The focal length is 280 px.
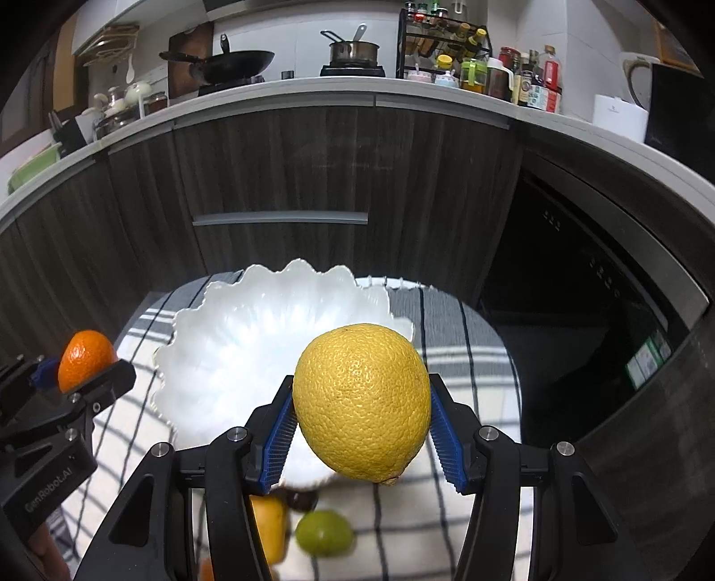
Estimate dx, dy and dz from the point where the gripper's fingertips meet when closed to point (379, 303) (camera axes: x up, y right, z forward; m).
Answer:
(0.042, 0.020, 0.193)

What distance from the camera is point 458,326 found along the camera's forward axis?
38.0 centimetres

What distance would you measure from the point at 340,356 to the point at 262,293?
0.30 metres

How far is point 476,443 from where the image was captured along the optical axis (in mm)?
68

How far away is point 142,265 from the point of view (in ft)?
2.90

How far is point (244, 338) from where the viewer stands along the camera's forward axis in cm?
33.9

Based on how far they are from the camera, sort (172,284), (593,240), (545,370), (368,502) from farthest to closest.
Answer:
1. (172,284)
2. (545,370)
3. (593,240)
4. (368,502)

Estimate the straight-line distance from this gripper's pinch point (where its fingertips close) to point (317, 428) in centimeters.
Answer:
5.2

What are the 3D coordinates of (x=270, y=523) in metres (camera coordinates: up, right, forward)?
(-0.178, -0.076, 0.167)

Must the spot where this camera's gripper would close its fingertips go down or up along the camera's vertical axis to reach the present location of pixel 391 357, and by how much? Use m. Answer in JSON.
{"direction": "up", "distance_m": 0.021}

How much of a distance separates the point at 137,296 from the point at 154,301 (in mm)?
116

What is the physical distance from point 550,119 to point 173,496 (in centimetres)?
69.4

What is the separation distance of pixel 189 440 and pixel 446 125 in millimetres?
779

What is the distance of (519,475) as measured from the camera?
2.05 inches

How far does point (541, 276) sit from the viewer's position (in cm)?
52.8

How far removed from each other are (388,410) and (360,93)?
702mm

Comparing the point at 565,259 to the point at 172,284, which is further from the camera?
the point at 172,284

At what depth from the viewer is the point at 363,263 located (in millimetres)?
868

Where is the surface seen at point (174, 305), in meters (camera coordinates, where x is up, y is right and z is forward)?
(0.004, -0.318, 0.389)

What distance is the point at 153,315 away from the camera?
0.37 meters

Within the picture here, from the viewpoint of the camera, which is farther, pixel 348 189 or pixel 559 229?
pixel 348 189

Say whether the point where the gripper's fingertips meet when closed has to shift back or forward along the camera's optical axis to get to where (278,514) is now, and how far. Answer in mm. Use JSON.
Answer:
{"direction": "forward", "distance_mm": 48}

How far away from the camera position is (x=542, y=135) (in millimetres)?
442

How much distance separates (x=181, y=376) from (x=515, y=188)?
825mm

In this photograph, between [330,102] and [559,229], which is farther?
[330,102]

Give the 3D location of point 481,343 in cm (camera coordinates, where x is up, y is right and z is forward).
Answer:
(-4.9, 16.8, 35.8)

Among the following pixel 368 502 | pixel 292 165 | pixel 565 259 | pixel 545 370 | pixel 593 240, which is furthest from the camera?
pixel 292 165
